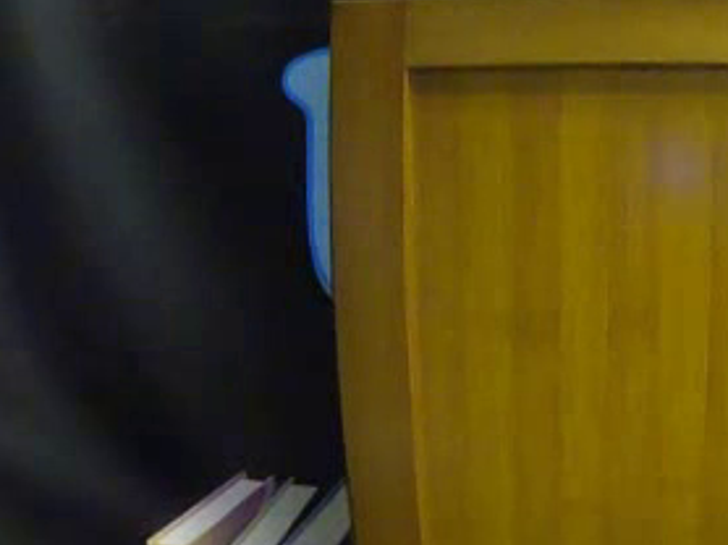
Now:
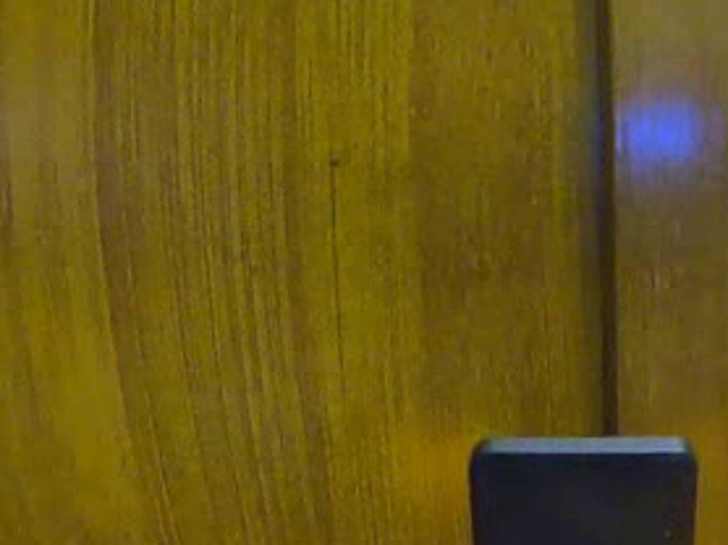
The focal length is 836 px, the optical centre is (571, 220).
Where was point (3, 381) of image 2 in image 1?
[636, 405]
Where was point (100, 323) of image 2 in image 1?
[703, 376]
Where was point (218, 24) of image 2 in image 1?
out of view
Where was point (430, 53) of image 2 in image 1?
out of view
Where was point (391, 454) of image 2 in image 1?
out of view
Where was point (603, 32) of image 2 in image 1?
out of view
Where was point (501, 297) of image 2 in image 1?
out of view
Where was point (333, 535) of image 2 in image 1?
out of view
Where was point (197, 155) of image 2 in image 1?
out of view
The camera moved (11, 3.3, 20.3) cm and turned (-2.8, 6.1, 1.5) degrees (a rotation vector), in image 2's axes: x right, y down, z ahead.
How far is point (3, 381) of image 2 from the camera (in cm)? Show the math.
In image 1: (636, 405)
Lens distortion: too large to triangulate
Estimated depth ≈ 14.2 cm
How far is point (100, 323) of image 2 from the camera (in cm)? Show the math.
In image 1: (703, 376)
Lens distortion: too large to triangulate
Estimated depth ≈ 14.1 cm
